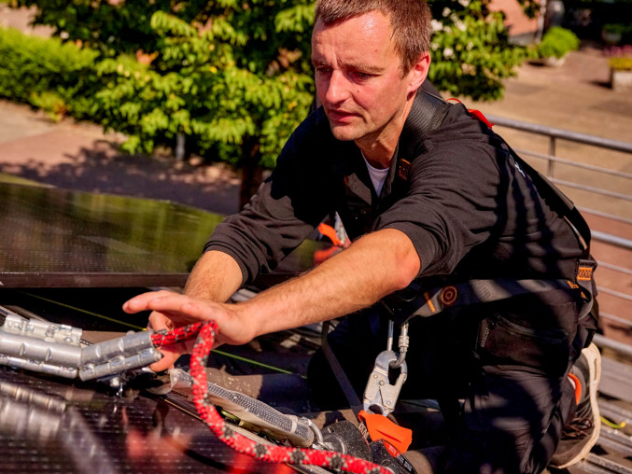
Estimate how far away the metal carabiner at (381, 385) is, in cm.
232.6
